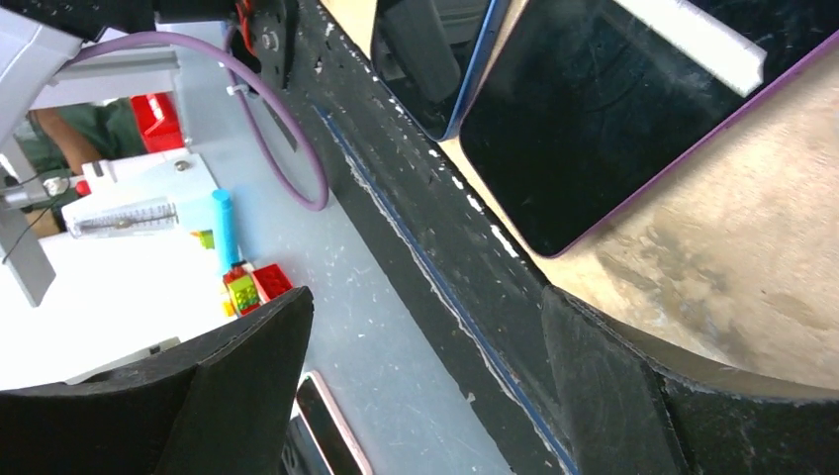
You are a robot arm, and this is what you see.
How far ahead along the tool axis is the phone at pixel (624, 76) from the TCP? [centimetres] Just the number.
3.6
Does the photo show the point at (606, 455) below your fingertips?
yes
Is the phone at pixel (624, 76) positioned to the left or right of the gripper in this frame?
right
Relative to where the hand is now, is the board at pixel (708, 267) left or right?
right
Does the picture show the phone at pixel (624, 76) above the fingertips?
yes
